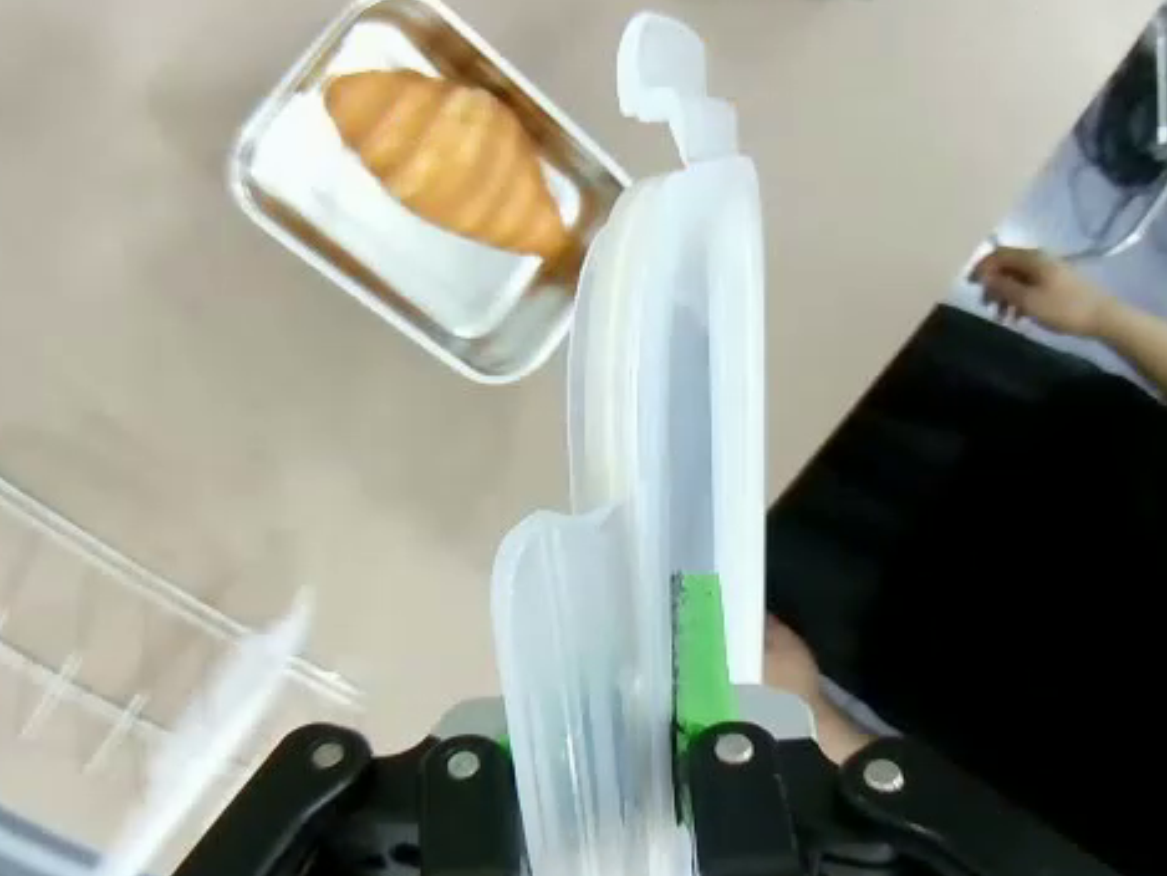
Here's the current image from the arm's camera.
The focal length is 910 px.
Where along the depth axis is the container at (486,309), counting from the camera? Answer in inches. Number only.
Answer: 19.2
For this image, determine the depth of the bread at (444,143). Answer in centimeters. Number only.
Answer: 40.6
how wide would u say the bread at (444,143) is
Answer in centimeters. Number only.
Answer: 6.7
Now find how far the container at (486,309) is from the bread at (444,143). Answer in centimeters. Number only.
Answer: 10.8
